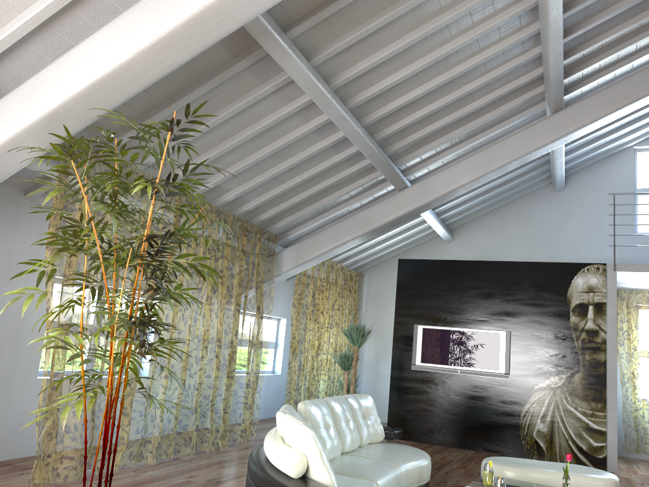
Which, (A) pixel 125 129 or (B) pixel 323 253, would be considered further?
(B) pixel 323 253

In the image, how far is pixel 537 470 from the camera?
4652 millimetres

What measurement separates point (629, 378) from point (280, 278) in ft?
30.9

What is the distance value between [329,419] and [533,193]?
270 inches

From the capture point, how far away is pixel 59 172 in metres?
3.21

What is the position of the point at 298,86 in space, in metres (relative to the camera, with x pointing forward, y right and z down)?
(4.88, -0.23, -1.36)

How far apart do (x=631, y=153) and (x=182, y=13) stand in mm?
8359

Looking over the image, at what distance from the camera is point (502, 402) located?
7555 mm

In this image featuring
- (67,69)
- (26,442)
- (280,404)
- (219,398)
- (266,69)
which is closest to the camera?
(67,69)

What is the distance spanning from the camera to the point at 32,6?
332 centimetres

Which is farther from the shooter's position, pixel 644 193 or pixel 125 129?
pixel 644 193

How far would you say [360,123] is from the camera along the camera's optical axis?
5.71 m

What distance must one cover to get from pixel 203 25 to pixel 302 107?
2.00m

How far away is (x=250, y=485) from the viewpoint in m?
3.08

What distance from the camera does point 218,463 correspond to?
17.7ft

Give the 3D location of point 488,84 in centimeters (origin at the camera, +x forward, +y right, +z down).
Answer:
(594, 173, -168)

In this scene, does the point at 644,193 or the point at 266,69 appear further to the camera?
the point at 644,193

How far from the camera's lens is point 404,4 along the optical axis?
431cm

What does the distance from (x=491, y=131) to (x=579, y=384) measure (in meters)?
3.44

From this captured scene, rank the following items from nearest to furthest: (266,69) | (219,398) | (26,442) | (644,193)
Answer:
1. (266,69)
2. (26,442)
3. (644,193)
4. (219,398)

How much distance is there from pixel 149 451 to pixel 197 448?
3.30 feet

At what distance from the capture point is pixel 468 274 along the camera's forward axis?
8.08m

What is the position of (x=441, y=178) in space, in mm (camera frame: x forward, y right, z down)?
(6852, 1425, -792)
